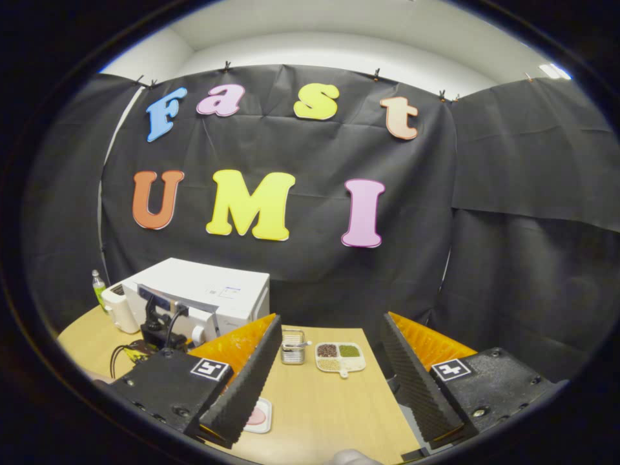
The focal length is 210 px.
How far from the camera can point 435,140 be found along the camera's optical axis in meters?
0.757

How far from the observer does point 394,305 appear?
0.836 meters

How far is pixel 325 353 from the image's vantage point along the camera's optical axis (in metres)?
0.556

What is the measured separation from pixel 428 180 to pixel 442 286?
55.0 cm

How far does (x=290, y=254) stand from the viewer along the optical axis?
0.836 m

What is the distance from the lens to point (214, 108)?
28.99 inches

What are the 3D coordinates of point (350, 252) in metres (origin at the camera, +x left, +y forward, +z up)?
(-0.164, 0.830, -0.091)

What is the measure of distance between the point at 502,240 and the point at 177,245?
4.249 ft

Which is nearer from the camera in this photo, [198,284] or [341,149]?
[198,284]

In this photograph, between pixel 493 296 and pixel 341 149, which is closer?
pixel 493 296

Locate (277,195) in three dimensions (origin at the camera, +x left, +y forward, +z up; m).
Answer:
(0.134, 0.826, 0.172)

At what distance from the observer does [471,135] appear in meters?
0.636

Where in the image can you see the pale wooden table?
[330, 413]

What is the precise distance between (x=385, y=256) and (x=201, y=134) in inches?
40.38

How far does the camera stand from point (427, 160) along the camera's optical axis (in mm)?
776

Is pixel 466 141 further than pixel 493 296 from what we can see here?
Yes

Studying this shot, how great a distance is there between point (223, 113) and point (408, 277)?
1.204 meters

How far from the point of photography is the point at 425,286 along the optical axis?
0.810 metres
